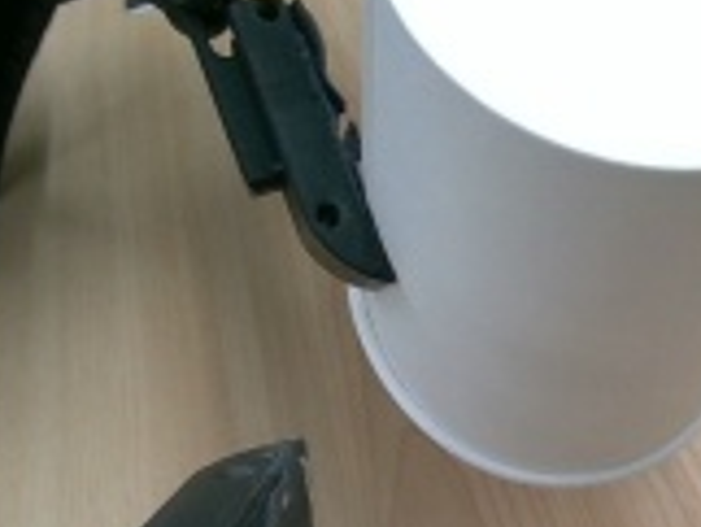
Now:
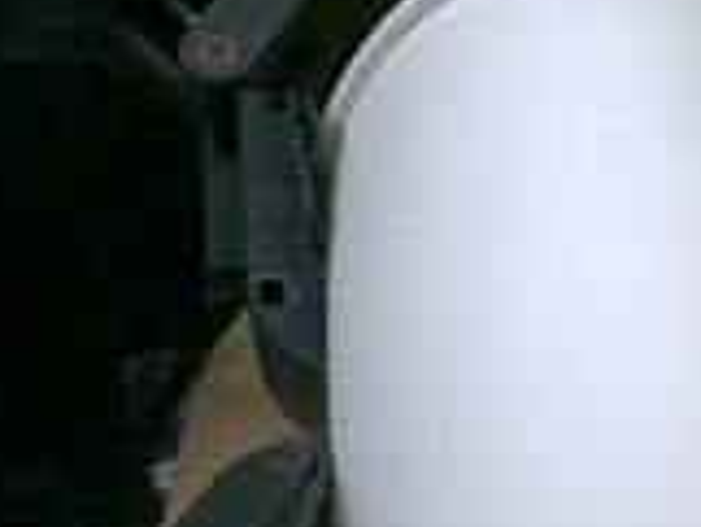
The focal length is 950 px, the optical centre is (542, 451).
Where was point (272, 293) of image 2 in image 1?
moved
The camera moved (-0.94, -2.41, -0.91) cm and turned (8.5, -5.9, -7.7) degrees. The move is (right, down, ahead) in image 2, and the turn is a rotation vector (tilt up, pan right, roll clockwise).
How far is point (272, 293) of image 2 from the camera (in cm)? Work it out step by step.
Same point in image 1: it moved, so can't triangulate
Depth by eye ≈ 12.5 cm
